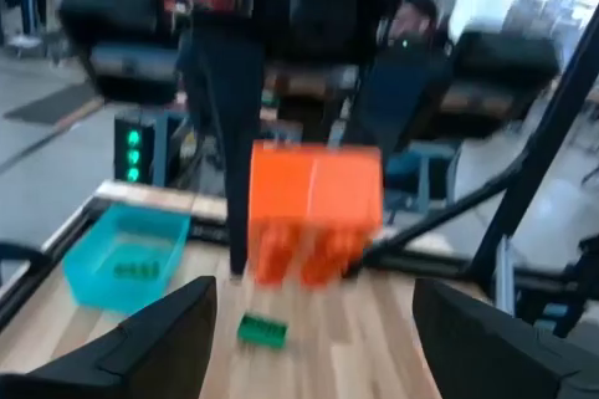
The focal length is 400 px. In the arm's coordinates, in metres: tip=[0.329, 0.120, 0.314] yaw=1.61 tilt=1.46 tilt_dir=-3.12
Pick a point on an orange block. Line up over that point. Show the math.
Orange block: pixel (315, 223)
Spot straight below the gripper: (323, 297)
Error right in the picture ≈ -0.007 m
Error up in the picture ≈ -0.003 m
Picture right, in the arm's axes = (cos(yaw), sin(yaw)) = (cos(1.61), sin(1.61)) = (-0.039, 0.999)
Picture up, in the arm's axes = (-sin(yaw), cos(yaw)) = (-0.999, -0.039)
Move = error right · picture right + error up · picture up = -0.007 · (-0.039, 0.999) + (-0.003) · (-0.999, -0.039) = (0.003, -0.007) m
Target = tip + move = (0.329, 0.120) + (0.003, -0.007) = (0.332, 0.113) m
Length of the move = √(0.003² + (-0.007)²) = 0.008 m
Already lined up (within 0.02 m)? 0.008 < 0.02, so yes
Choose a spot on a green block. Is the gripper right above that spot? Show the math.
Green block: pixel (262, 331)
Spot straight below the gripper: (323, 297)
Error right in the picture ≈ 0.006 m (measured in the arm's xy plane; from this camera angle, the point appears left of the landing spot)
Error up in the picture ≈ 0.325 m (measured in the arm's xy plane; from this camera angle, the point appears below the landing spot)
Picture right, in the arm's axes = (cos(yaw), sin(yaw)) = (cos(1.61), sin(1.61)) = (-0.039, 0.999)
Picture up, in the arm's axes = (-sin(yaw), cos(yaw)) = (-0.999, -0.039)
Move = error right · picture right + error up · picture up = 0.006 · (-0.039, 0.999) + 0.325 · (-0.999, -0.039) = (-0.325, -0.007) m
Target = tip + move = (0.329, 0.120) + (-0.325, -0.007) = (0.004, 0.113) m
Length of the move = √((-0.325)² + (-0.007)²) = 0.325 m
Lined up (within 0.02 m)? 0.325 ≥ 0.02, so no
